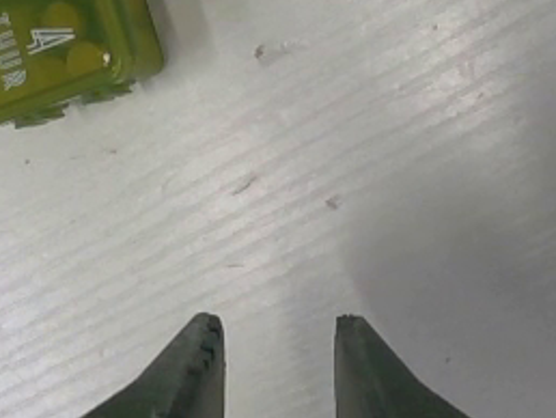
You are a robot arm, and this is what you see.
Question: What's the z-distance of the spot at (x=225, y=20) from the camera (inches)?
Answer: 7.4

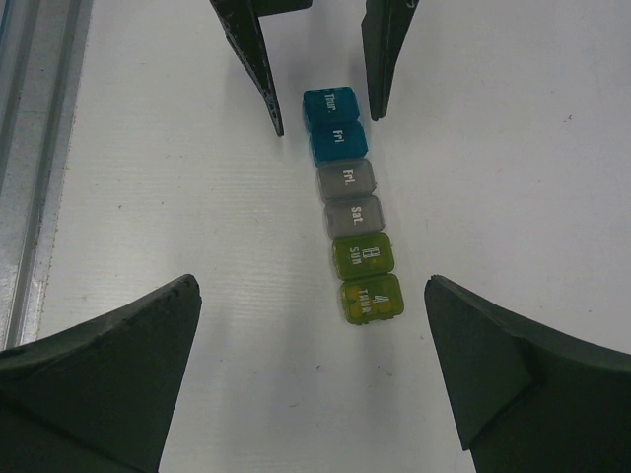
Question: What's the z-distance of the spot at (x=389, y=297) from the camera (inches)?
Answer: 10.1

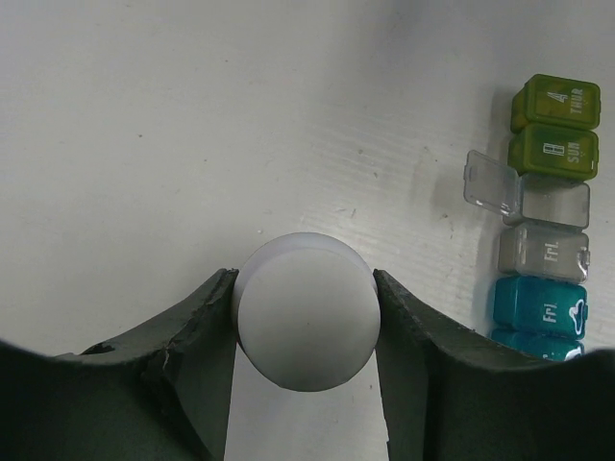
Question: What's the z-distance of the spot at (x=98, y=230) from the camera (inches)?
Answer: 8.5

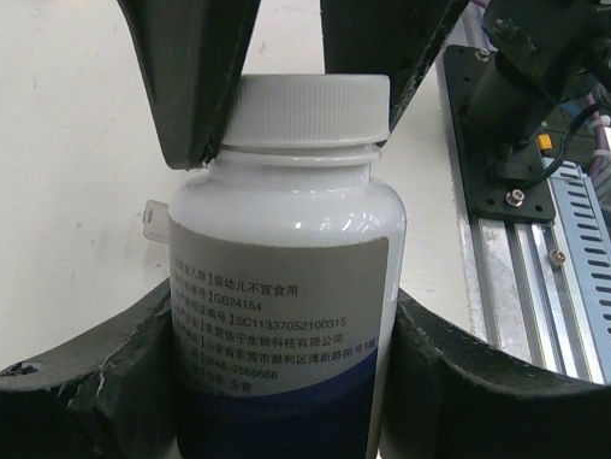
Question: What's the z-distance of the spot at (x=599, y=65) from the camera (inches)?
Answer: 12.1

